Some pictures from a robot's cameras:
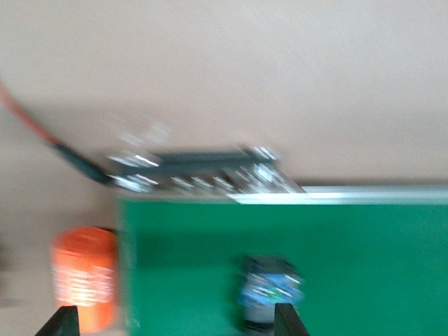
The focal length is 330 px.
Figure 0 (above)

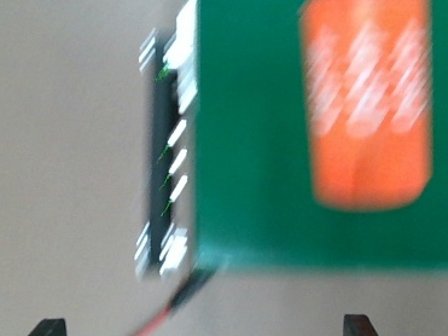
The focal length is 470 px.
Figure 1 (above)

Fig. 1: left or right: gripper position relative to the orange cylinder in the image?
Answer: Left.
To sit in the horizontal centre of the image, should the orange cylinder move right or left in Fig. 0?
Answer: Right.
